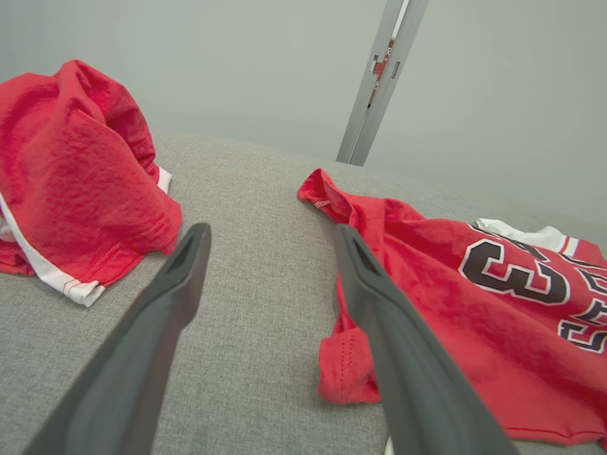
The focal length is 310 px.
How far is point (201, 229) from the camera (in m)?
0.100
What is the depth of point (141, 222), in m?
0.223
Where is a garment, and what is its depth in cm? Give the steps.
Position in the image: (67, 218)
Edges: (5, 81), (96, 297)
Apparent size = sqrt((96 - 5)^2 + (297 - 81)^2) = 234 px
Actual size ≈ 16.0 cm
Depth = focal length * actual size / apparent size = 310 * 16.0 / 234 = 21.2 cm
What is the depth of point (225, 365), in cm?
18.7
